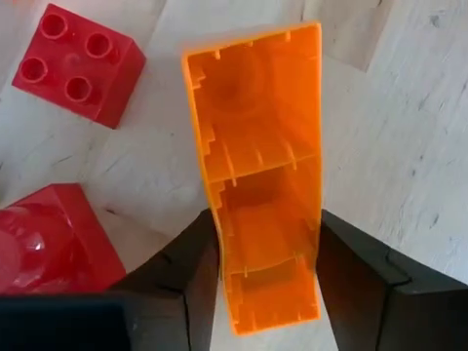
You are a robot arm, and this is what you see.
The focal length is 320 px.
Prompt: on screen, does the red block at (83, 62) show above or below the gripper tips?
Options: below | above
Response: above

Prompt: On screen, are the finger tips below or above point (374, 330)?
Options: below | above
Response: above

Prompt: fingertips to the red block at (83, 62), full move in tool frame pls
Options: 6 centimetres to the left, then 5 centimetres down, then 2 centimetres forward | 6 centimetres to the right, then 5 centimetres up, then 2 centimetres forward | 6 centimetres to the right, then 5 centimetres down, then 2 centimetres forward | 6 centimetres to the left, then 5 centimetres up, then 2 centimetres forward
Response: 6 centimetres to the left, then 5 centimetres up, then 2 centimetres forward

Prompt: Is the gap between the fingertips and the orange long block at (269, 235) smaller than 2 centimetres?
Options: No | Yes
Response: Yes

